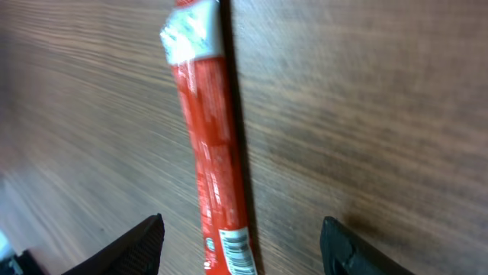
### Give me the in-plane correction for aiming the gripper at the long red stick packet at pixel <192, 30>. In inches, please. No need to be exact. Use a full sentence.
Depth aside, aligning with the long red stick packet at pixel <192, 30> needs a move of 1 in to the left and 3 in up.

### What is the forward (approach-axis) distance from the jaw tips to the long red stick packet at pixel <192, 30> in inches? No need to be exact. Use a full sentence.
The remaining forward travel before the fingers are even with the long red stick packet at pixel <192, 30> is 2 in.

